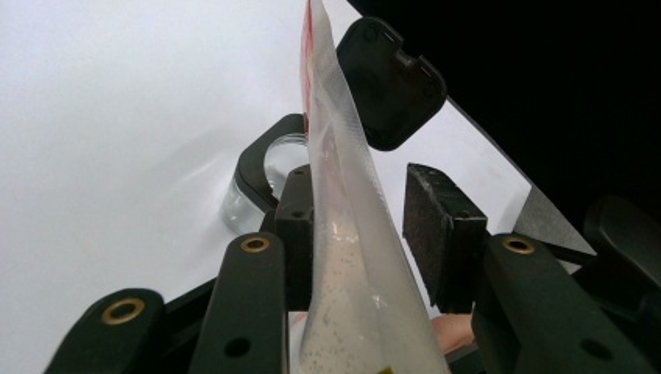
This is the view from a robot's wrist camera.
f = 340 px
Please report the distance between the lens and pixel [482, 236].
78 millimetres
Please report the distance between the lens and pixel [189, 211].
264 millimetres
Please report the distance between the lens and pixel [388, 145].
234 millimetres
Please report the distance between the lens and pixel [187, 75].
312 millimetres
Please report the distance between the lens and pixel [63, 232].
224 millimetres
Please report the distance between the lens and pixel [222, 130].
304 millimetres
